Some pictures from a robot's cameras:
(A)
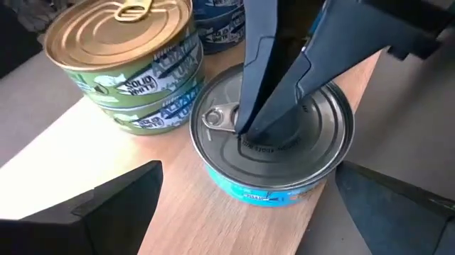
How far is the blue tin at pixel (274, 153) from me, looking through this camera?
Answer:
About 11 cm
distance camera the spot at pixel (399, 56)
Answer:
About 7 cm
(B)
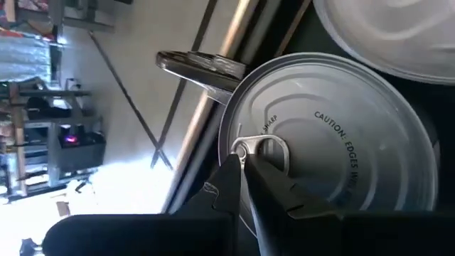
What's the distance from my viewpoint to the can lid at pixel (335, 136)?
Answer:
About 10 cm
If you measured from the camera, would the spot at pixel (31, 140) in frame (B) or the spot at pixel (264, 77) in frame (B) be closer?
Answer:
The spot at pixel (264, 77) in frame (B)
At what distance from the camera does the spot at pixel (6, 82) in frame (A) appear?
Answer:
About 177 cm
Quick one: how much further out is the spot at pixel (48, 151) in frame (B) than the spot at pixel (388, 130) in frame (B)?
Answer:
About 275 cm
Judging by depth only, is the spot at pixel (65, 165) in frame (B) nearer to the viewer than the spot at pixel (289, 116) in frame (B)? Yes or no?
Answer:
No
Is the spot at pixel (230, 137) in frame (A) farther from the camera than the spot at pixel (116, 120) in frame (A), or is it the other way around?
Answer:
The spot at pixel (116, 120) in frame (A)
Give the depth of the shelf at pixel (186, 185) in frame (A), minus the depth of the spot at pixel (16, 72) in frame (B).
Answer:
-320 cm
